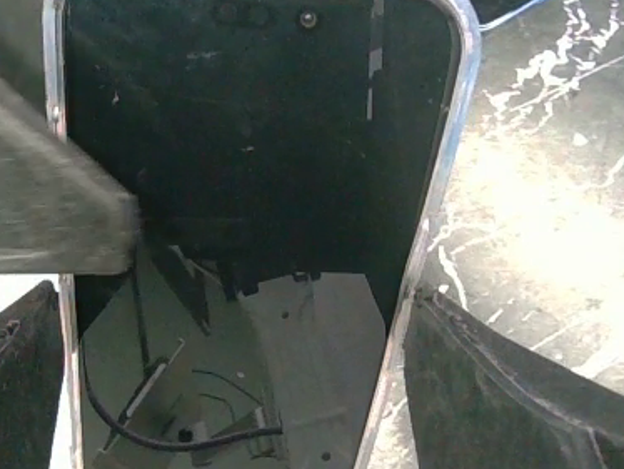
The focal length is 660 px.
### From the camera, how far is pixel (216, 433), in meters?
About 0.168 meters.

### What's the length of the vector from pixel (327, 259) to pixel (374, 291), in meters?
Close to 0.013 meters.

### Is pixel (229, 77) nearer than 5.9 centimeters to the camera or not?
No.

